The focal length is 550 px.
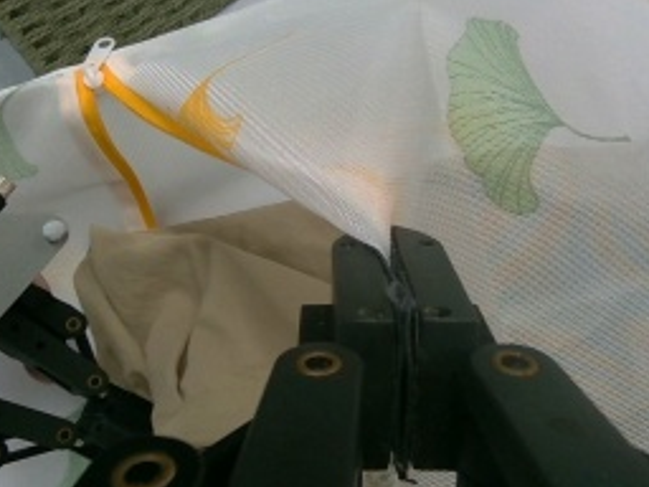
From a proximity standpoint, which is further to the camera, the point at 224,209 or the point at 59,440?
the point at 224,209

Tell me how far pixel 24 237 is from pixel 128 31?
218 millimetres

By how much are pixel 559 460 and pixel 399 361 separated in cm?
3.3

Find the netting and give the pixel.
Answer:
(368, 206)

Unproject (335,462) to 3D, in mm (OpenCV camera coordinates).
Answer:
(1, 23, 56)

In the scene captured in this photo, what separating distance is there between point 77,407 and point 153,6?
0.721 ft

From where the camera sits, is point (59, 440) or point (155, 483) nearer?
point (155, 483)

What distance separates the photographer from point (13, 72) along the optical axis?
342 millimetres

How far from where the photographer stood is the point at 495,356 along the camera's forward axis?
2.94 inches

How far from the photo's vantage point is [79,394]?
196mm

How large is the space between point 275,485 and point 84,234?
249mm

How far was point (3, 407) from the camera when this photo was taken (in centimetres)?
18.1

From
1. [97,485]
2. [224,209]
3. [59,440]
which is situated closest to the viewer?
[97,485]

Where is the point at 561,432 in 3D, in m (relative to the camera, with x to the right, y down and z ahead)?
(0.026, 0.020, 0.059)

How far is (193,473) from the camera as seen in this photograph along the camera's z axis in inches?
2.17

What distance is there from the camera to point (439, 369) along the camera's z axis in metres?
0.081

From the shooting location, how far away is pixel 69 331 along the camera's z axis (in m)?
0.194

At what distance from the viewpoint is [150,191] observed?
0.260m
